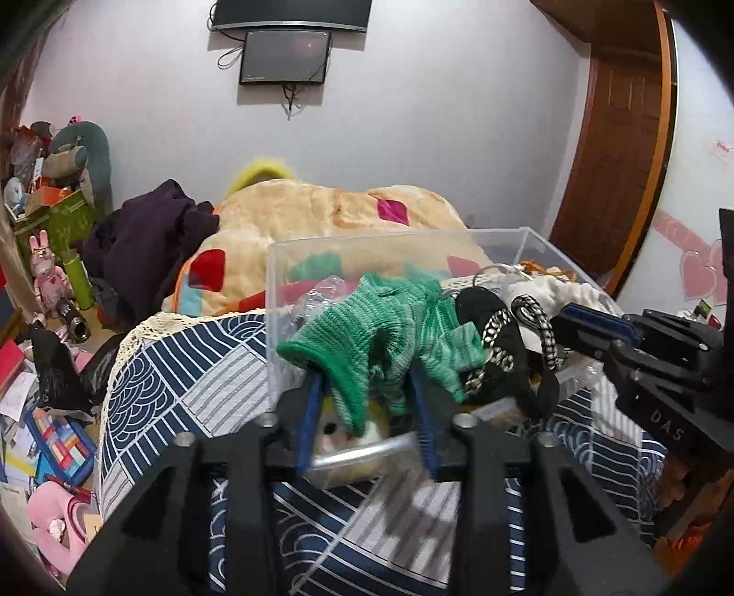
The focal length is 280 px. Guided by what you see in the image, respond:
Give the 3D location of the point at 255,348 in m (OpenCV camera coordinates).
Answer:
(-0.092, 0.042, 0.216)

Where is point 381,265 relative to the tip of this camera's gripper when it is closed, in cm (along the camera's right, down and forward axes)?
(1.2, -6.1, 10.6)

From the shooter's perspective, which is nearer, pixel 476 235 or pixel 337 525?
pixel 337 525

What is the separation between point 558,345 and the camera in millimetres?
127

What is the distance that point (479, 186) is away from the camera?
1.655 m

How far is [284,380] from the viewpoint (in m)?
0.118

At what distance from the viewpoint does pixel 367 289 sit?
0.134 meters

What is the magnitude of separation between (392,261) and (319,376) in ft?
0.502

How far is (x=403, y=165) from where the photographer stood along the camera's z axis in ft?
4.772

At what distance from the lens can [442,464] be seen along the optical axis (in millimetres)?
64

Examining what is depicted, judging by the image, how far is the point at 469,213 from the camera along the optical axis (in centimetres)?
177.0

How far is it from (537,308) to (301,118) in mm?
1410

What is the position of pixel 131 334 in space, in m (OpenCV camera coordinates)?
(-0.257, 0.042, 0.226)

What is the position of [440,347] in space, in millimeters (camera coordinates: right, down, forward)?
(35, 24, 129)

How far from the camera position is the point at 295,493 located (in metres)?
0.132

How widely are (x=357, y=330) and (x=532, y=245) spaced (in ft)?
0.777

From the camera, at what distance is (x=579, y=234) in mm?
1680

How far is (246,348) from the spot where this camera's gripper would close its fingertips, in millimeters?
131

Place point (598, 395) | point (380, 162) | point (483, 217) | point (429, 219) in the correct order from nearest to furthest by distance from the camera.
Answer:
point (598, 395), point (429, 219), point (380, 162), point (483, 217)

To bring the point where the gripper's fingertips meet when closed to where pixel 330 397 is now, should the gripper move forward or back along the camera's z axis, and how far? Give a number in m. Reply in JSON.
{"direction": "back", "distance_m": 0.024}

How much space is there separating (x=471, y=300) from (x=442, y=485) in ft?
0.376

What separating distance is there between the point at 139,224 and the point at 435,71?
153.2cm

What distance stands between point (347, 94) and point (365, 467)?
4.880ft

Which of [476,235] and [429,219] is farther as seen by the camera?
[429,219]

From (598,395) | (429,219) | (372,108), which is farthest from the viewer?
(372,108)

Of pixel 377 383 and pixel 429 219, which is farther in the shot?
pixel 429 219

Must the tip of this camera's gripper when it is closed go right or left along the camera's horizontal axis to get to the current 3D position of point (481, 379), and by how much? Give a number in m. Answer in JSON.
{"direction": "right", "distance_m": 0.054}
